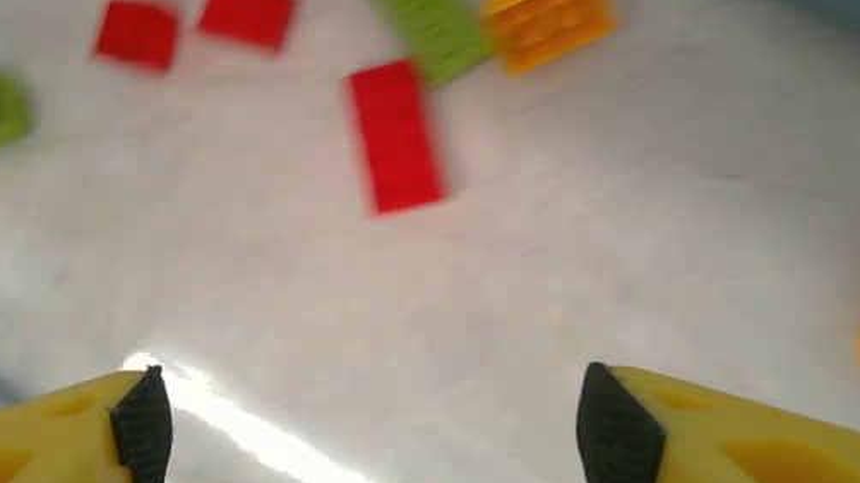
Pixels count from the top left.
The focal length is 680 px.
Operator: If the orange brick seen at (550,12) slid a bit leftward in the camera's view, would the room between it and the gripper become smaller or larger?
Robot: smaller
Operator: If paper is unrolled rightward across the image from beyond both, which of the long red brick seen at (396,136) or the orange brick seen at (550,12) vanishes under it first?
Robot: the long red brick
